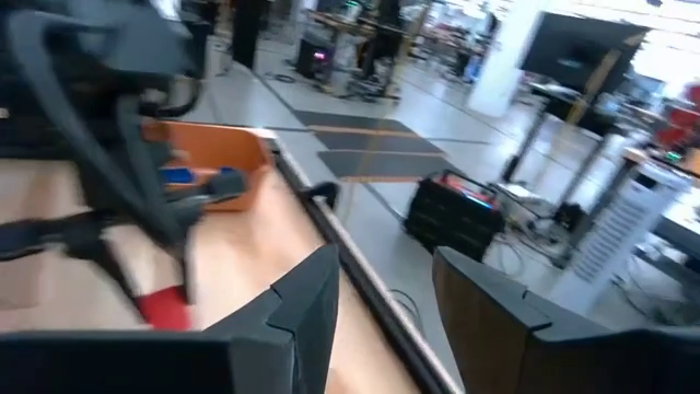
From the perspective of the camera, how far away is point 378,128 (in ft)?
13.149

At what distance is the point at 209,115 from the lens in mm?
3026

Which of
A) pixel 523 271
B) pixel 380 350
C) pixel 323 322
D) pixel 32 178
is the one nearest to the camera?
pixel 323 322

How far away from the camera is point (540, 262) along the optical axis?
245.4cm

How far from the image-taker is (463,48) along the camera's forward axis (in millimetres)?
5306

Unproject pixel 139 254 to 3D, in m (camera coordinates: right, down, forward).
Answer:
(-0.252, 0.063, 0.409)

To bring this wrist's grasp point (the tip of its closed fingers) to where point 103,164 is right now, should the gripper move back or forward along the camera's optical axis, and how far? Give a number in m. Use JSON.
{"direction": "forward", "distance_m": 0.102}

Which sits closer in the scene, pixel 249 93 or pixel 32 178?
pixel 32 178

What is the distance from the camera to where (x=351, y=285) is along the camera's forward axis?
1.522 feet

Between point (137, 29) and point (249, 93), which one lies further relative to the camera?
point (249, 93)

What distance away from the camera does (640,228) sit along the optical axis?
1.519 m

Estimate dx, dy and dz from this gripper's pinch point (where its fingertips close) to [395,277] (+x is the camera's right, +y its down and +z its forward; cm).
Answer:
(19.8, 38.8, 175.7)

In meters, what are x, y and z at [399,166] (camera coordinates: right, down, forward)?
(0.400, -0.301, 3.229)

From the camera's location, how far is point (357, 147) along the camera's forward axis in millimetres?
3313

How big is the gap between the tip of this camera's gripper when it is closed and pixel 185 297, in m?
0.239

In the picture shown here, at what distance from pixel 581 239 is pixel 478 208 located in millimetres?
1111

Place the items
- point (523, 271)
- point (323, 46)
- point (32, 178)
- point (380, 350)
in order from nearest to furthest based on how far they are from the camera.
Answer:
point (380, 350) < point (32, 178) < point (523, 271) < point (323, 46)

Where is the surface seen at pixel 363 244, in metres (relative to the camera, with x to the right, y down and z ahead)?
(0.046, 0.257, 2.053)

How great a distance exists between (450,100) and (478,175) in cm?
250.0

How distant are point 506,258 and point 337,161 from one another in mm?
1487

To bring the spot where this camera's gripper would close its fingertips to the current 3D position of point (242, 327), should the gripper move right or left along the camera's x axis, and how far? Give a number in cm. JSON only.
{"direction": "left", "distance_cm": 2.9}

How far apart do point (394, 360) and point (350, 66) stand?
486.1 centimetres

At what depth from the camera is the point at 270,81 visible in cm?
450.6

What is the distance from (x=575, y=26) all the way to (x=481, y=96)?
3.098m

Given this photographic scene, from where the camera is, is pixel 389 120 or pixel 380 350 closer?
pixel 380 350

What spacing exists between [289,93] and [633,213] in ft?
11.868

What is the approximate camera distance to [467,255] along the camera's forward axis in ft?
7.066
